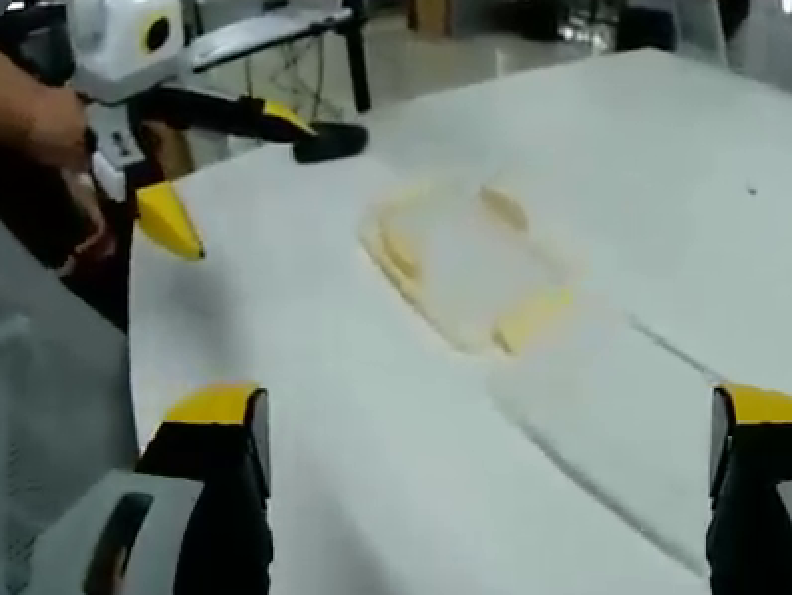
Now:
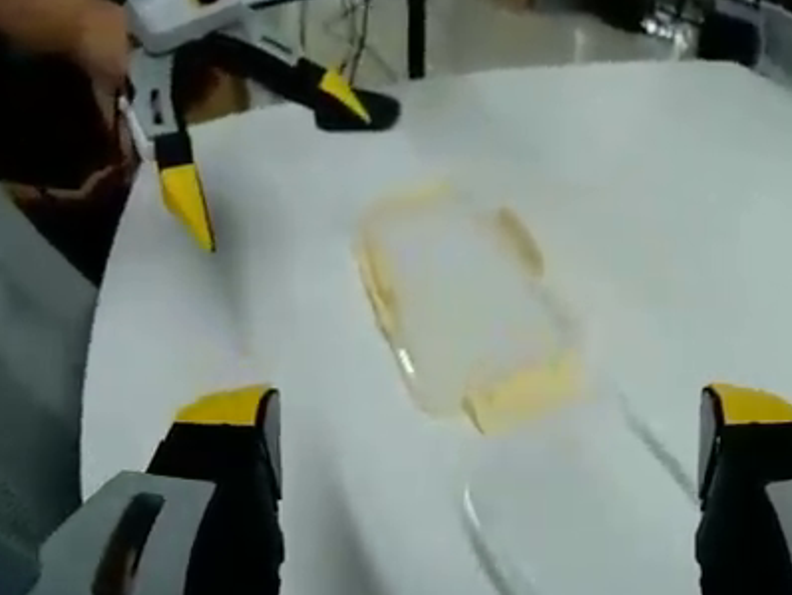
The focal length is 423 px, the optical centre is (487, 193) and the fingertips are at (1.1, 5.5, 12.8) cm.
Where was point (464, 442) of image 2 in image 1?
[497, 365]
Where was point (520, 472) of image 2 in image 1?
[553, 378]
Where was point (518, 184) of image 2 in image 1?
[489, 173]
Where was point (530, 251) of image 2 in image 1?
[515, 216]
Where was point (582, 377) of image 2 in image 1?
[585, 302]
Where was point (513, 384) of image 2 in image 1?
[529, 315]
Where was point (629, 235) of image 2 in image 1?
[594, 195]
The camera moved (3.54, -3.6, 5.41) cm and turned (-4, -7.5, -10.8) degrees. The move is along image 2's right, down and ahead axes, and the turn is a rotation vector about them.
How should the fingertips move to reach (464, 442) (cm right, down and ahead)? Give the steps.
Match in image 1: (497, 365)
Lens distortion: too large to triangulate
Depth ~ 19.0 cm
Right of the camera ~ -1.2 cm
Down from the camera ~ 12.9 cm
Offset = (right, down, depth) - fingertips = (-1.2, 12.9, 19.0) - (1.1, 5.5, 12.8) = (-2.3, 7.4, 6.2) cm
Between the fingers? no
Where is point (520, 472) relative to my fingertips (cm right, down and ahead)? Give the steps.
Match in image 1: (553, 378)
Lens distortion: too large to triangulate
Depth ~ 17.7 cm
Right of the camera ~ 1.6 cm
Down from the camera ~ 14.0 cm
Offset = (right, down, depth) - fingertips = (1.6, 14.0, 17.7) - (1.1, 5.5, 12.8) = (0.5, 8.5, 4.9) cm
Between the fingers? no
